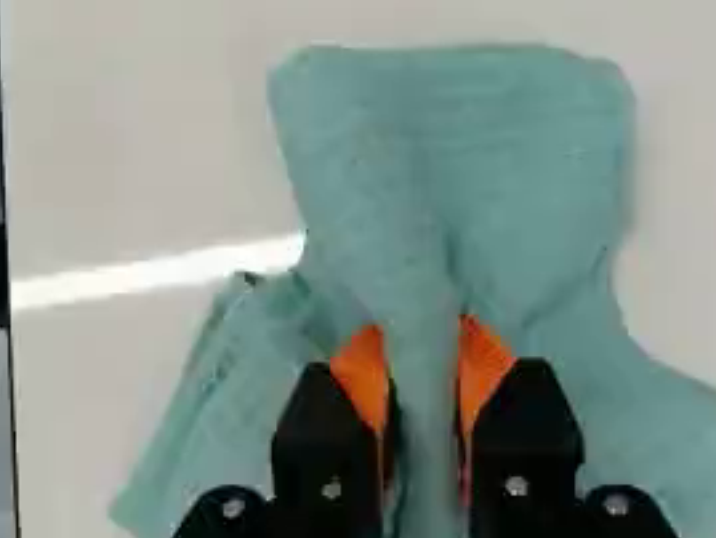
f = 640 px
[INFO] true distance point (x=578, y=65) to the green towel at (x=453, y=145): 0.06 m
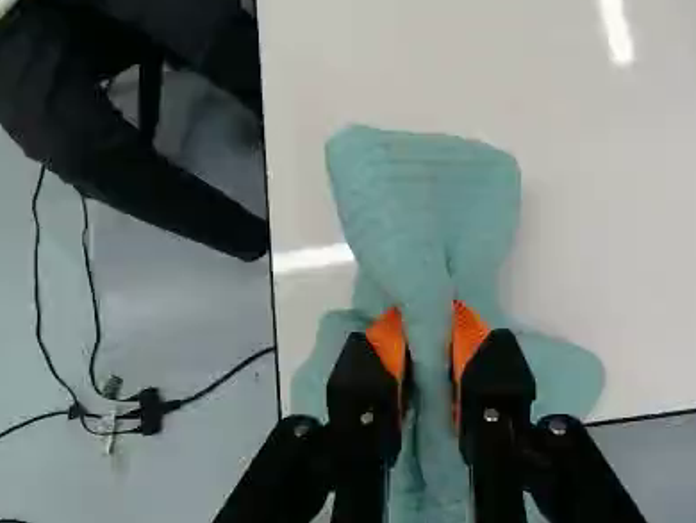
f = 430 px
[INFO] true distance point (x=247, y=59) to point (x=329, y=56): 0.53 m
